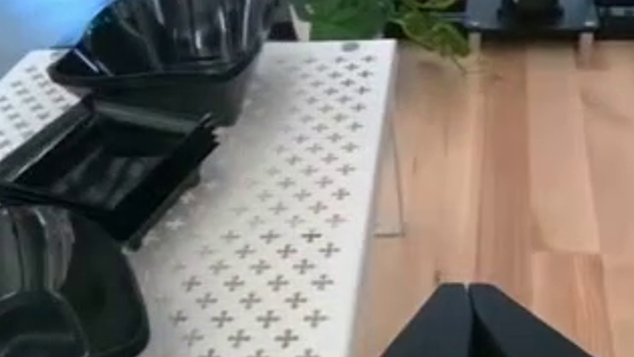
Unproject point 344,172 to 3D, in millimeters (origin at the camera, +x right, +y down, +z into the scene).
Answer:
(12, -2, 279)

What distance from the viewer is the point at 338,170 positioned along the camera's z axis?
0.280 metres

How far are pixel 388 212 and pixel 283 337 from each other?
0.255 meters

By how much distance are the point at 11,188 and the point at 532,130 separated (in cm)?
38.5

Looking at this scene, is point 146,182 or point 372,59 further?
point 372,59

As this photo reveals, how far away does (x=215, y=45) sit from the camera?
0.350 metres

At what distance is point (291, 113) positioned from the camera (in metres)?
0.321

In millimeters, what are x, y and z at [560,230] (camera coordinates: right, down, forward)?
(162, 35, 418)

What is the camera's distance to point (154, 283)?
0.799 ft

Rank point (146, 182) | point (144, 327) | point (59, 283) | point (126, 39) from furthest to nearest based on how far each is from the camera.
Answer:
point (126, 39) → point (146, 182) → point (59, 283) → point (144, 327)

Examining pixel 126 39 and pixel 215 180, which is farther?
pixel 126 39

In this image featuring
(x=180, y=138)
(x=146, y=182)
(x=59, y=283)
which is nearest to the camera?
(x=59, y=283)

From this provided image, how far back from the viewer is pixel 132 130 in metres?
0.286

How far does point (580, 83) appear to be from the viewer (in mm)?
555

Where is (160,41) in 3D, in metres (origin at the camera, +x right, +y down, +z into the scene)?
(-0.080, -0.071, 0.359)

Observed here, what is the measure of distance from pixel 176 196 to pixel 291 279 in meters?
0.065

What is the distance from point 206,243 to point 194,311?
3.4 cm

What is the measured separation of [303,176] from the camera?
0.279 meters

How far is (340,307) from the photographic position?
21.9cm

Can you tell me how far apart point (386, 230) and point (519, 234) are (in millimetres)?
90

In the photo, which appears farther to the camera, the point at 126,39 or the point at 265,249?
the point at 126,39

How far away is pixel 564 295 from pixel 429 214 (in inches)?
4.41

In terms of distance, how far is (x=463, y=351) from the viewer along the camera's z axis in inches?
3.05
